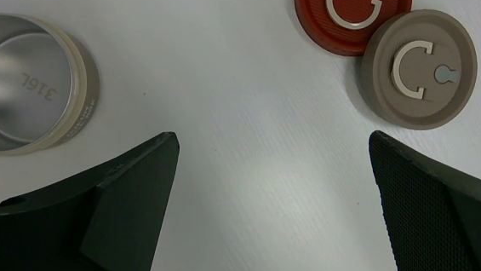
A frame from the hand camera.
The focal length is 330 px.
> After flipping this image so top swaps with bottom, is the taupe lid on the left or right?
right
> A vertical line starts at the photo's centre and slides sideways. To reach a side edge without ever crossing the taupe lid, which way should it slide, left or right?
left
